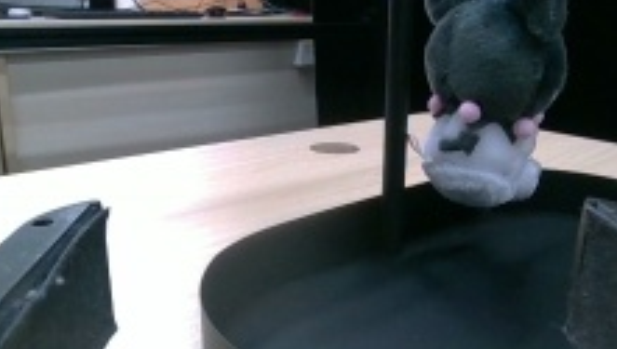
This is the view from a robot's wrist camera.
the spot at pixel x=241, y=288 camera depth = 27.3 cm
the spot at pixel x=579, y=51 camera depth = 105.2 cm
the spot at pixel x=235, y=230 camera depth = 38.5 cm
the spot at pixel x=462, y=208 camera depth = 38.9 cm
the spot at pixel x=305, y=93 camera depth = 180.3 cm
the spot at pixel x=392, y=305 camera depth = 28.1 cm
